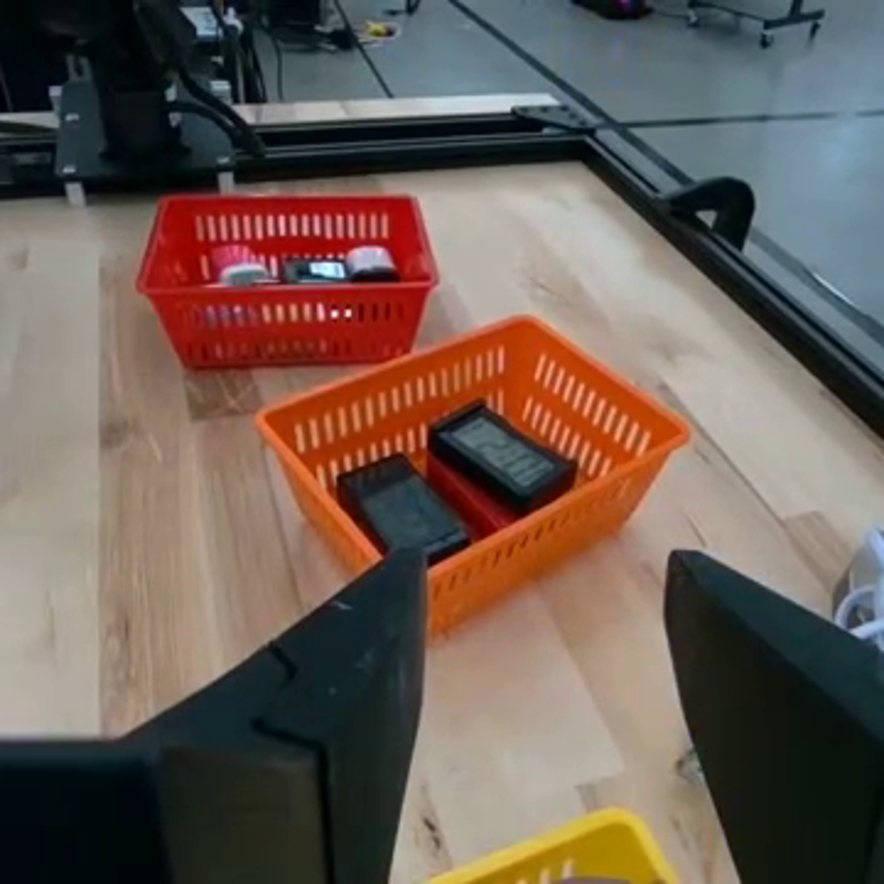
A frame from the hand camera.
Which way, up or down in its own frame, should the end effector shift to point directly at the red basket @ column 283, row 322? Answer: For pointing at the red basket @ column 283, row 322, the required vertical shift in the end effector's frame is down.
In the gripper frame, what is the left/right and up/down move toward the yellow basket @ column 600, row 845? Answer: Shift it 2.3 cm to the right and 12.0 cm down.
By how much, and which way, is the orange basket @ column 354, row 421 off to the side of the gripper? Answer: I'd say 6.5 cm to the left.
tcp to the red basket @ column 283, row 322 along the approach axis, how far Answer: 32.6 cm in the pointing direction.
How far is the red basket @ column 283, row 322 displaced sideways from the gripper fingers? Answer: For the red basket @ column 283, row 322: 11.2 cm to the left.
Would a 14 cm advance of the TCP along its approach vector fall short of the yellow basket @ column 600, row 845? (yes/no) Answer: no
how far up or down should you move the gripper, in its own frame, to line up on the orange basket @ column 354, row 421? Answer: The TCP, moving up or down in the gripper's frame to center on the orange basket @ column 354, row 421, needs to go 6.1 cm down.
